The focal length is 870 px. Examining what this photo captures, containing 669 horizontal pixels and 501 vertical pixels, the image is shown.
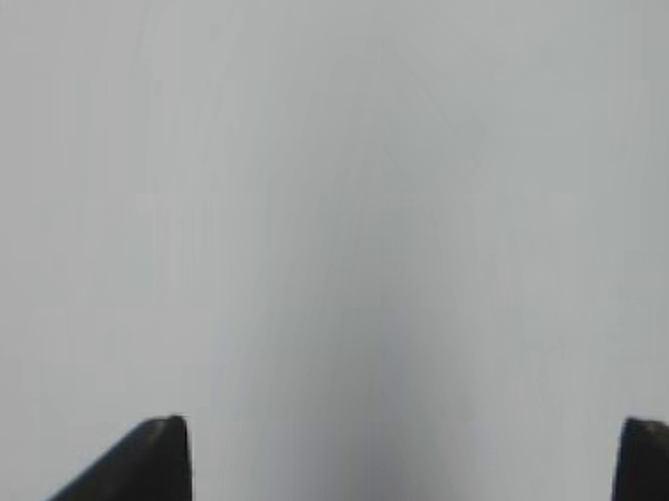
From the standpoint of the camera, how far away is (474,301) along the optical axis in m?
0.396

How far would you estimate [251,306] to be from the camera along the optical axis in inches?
16.37

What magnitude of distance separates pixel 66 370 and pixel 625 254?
26.5 cm

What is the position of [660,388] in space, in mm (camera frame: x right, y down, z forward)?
(139, 59, 366)

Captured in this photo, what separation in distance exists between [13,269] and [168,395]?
10.8 cm

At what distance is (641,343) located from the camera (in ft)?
1.230

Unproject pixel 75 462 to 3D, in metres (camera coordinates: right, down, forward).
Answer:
(-0.116, 0.096, 0.402)

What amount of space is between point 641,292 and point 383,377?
0.399 feet

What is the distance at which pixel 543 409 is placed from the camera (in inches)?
14.66

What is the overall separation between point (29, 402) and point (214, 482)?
0.323 feet

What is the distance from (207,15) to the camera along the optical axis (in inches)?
19.05

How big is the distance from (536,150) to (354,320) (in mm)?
121

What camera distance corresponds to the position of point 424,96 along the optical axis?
44.1cm

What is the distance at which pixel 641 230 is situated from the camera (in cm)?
39.4

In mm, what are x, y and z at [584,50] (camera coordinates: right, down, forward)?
(125, -100, 433)

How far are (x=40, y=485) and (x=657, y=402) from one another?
27.4 centimetres

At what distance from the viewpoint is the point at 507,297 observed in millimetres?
394

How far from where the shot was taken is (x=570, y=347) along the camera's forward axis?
1.247 ft
